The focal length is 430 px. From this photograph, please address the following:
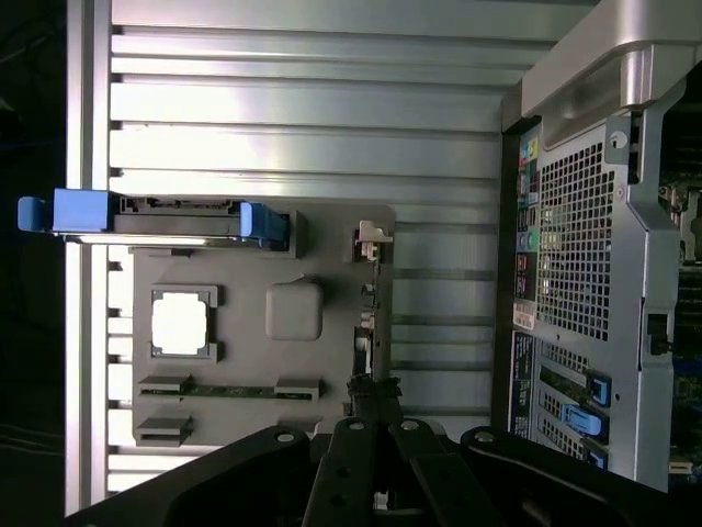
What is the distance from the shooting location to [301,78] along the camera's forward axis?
36.4 centimetres

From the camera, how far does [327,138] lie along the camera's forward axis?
366mm

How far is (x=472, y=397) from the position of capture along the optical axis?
0.374m

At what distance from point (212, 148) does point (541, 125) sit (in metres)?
0.263

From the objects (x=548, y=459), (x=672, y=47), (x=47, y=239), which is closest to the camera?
(x=548, y=459)

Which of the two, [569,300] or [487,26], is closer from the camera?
[569,300]

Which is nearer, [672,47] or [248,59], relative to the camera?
[672,47]

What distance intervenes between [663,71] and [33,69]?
1502 millimetres

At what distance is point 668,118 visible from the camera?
0.349 meters

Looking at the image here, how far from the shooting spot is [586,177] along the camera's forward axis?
10.10 inches

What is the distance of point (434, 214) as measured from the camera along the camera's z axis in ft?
1.209

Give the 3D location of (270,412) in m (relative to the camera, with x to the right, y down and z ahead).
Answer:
(-0.067, 0.121, 0.365)

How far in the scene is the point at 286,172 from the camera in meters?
0.367

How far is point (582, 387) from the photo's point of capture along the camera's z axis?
0.284 meters

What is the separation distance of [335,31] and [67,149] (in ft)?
0.816

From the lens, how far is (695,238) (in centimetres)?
35.1

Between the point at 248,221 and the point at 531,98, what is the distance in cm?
22.0

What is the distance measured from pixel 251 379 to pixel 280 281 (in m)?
0.086

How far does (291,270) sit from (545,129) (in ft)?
0.733

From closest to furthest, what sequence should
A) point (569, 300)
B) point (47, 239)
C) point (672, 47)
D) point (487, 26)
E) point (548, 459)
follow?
point (548, 459) < point (672, 47) < point (569, 300) < point (487, 26) < point (47, 239)

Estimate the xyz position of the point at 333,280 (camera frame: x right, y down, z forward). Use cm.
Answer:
(-1.3, 1.0, 36.5)

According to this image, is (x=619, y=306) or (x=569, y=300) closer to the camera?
(x=619, y=306)

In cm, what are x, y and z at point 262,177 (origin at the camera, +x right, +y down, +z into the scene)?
(-7.4, -7.8, 36.8)
